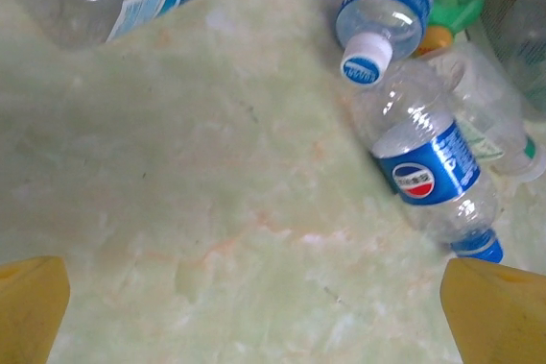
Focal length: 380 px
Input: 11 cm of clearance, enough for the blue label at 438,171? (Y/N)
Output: Y.
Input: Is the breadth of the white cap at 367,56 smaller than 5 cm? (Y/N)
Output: Y.
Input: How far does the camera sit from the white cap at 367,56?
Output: Close to 24 cm.
